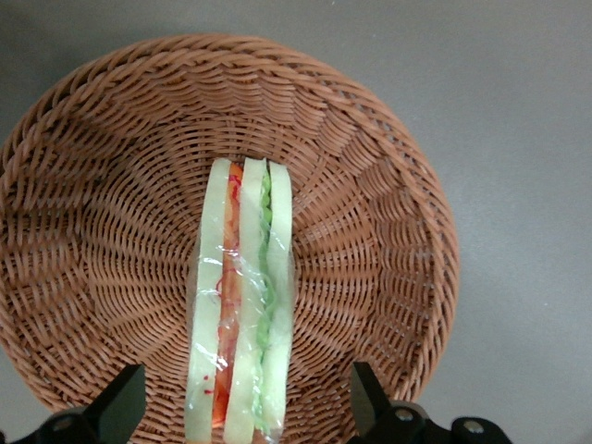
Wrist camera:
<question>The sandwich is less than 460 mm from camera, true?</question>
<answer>yep</answer>
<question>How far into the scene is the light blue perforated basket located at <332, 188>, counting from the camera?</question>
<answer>not in view</answer>
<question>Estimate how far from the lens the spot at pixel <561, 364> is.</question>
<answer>roughly 294 mm</answer>
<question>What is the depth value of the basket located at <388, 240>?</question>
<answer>roughly 245 mm</answer>
